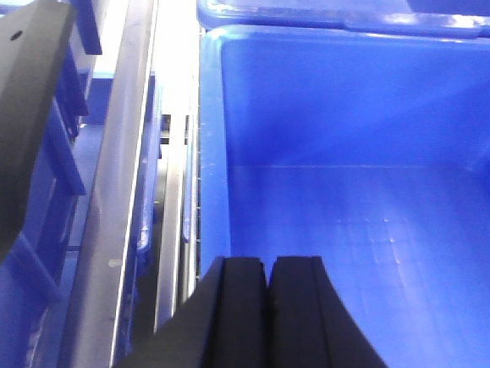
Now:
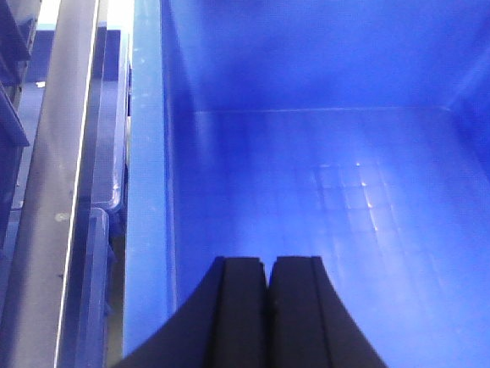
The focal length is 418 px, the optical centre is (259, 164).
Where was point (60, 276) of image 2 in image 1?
[112, 319]
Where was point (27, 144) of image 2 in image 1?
[84, 193]
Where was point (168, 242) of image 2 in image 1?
hidden
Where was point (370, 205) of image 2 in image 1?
[397, 260]
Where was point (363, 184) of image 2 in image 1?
[391, 240]
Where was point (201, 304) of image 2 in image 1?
on the gripper
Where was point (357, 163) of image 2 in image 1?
[385, 219]
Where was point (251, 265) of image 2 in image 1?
on the gripper
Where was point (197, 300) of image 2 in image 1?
on the gripper
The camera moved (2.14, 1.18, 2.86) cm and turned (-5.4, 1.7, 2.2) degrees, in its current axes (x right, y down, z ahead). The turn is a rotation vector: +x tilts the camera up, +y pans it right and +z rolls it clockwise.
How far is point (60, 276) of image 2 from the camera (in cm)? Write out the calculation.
In image 1: (112, 319)
Lens distortion: small
Without the rotation = (112, 319) rotated by (5.4, -1.7, -2.2) degrees = (108, 283)
Shift in x = 108 - 60 = 48 px
Pixels from centre = 108 - 259 = -151 px
Depth = (focal length × move right - pixels from centre × move ahead) / shift = (418 × 2.14 - (-151) × 2.86) / 48 = (894.52 - (-431.86)) / 48 = 1326.38 / 48 = 27.6 cm
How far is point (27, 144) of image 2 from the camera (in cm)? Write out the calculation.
In image 1: (84, 193)
Lens distortion: small
Without the rotation = (84, 193) rotated by (5.4, -1.7, -2.2) degrees = (70, 161)
Shift in x = 70 - 27 = 43 px
Pixels from centre = 70 - 259 = -189 px
Depth = (focal length × move right - pixels from centre × move ahead) / shift = (418 × 2.14 - (-189) × 2.86) / 43 = (894.52 - (-540.54)) / 43 = 1435.06 / 43 = 33.4 cm
